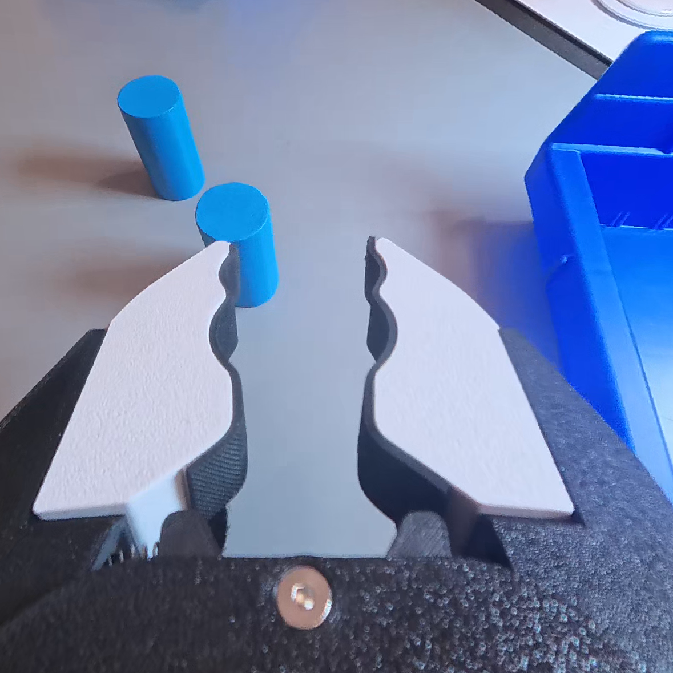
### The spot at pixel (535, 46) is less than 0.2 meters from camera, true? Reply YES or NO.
NO

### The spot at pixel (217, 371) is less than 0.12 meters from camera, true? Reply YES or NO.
YES

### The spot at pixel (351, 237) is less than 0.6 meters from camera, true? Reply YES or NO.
YES

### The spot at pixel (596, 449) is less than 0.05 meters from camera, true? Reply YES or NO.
NO

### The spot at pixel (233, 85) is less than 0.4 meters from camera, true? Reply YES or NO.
YES

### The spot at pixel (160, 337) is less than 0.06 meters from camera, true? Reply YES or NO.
NO

